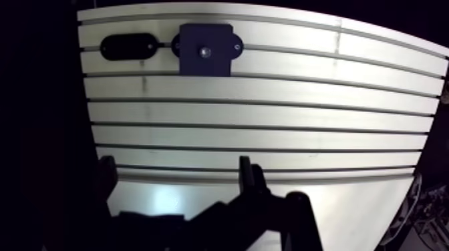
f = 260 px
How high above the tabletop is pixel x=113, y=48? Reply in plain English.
Its height is 1.6 centimetres.
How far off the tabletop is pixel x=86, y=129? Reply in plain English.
It's 0.0 centimetres up.
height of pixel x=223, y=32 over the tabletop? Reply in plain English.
Its height is 7.2 centimetres.
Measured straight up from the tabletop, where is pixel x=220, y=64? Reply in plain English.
It's 7.2 centimetres up.
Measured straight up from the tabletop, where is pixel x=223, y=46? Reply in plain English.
It's 7.1 centimetres up.
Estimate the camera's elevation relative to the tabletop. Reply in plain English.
It's 43.5 centimetres up.
